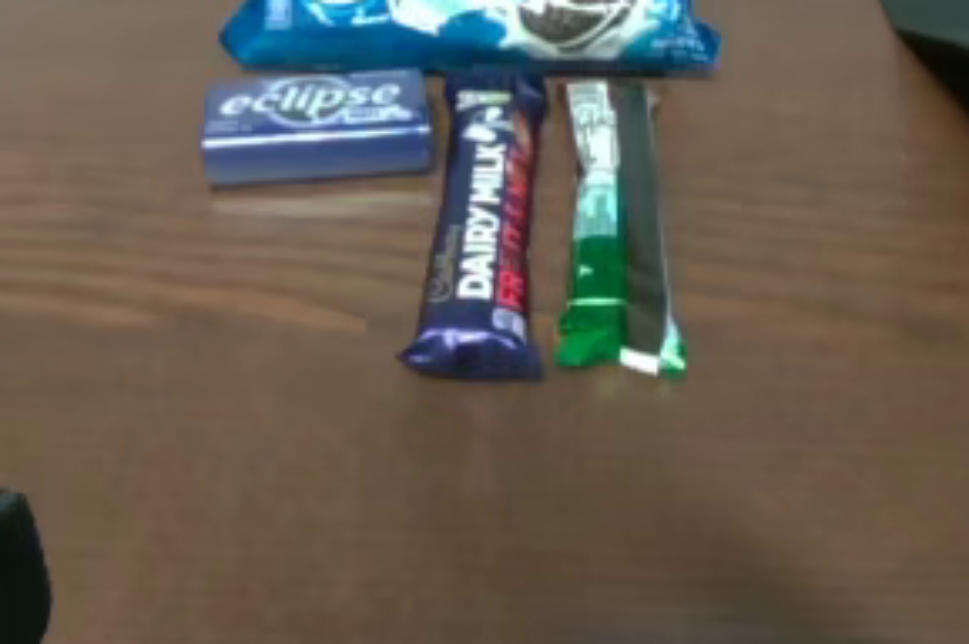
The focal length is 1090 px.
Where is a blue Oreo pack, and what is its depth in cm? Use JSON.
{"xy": [538, 15], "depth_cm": 40.9}
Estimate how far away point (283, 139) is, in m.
0.372
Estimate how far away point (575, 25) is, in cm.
40.9
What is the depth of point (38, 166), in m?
0.390
